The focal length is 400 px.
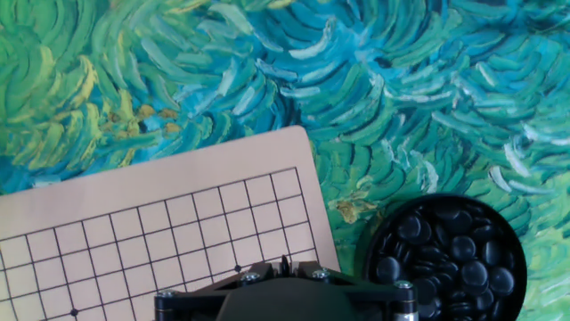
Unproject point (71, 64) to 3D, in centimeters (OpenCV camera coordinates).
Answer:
(-17.6, -8.2, 32.7)

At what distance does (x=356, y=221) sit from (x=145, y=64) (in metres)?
0.23

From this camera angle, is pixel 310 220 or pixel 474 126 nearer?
pixel 310 220

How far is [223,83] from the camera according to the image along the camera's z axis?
0.35m

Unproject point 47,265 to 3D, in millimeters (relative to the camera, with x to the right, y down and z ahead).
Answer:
(-191, 78, 321)

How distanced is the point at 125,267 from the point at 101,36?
19.1 cm

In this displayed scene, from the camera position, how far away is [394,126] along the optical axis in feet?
1.21

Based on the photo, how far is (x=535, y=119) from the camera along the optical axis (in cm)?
39.0

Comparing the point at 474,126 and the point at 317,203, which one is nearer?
the point at 317,203

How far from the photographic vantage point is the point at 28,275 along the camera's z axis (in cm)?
31.8

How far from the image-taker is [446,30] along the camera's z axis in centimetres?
37.8

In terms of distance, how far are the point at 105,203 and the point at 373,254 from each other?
8.69 inches

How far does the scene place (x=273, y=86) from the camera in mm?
352

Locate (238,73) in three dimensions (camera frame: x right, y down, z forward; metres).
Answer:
(-0.043, -0.080, 0.348)

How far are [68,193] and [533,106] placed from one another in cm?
42.7

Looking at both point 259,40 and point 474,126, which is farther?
point 474,126

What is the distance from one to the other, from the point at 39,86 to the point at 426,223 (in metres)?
0.33

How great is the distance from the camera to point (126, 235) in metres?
0.33

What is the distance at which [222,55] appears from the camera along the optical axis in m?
0.35

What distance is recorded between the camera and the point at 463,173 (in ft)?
1.24

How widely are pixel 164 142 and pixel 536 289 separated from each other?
0.37 metres
